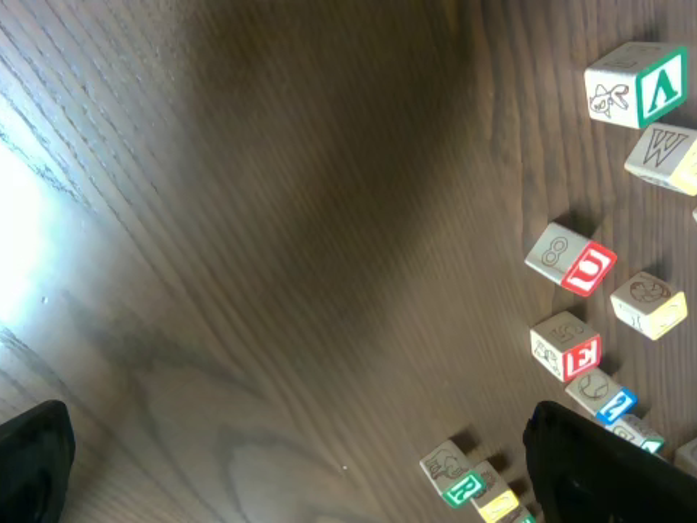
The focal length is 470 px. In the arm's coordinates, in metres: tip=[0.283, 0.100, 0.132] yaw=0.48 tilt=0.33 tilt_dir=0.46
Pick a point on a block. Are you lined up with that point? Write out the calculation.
Block: at (635, 80)
Where the gripper would land: (193, 201)
Offset right in the picture ≈ 0.210 m
Offset up in the picture ≈ 0.053 m
Picture right, in the arm's axes = (cos(yaw), sin(yaw)) = (cos(0.48), sin(0.48)) = (0.887, 0.462)
Picture up, in the arm's axes = (-sin(yaw), cos(yaw)) = (-0.462, 0.887)
Move = offset right × picture right + offset up × picture up = 0.210 × (0.887, 0.462) + 0.053 × (-0.462, 0.887) = (0.162, 0.144) m
New position = tip + move = (0.283, 0.100) + (0.162, 0.144) = (0.445, 0.244) m
Length of the move = √(0.162² + 0.144²) = 0.217 m
Lined up (within 0.02 m)? 0.217 ≥ 0.02, so no
